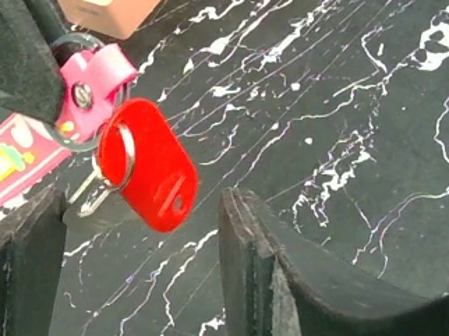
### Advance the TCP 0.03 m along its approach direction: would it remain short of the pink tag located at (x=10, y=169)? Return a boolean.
false

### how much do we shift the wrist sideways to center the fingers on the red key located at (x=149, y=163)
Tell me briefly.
Should be 0.003 m right.

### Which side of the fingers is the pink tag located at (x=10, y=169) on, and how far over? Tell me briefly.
For the pink tag located at (x=10, y=169): 0.040 m left.

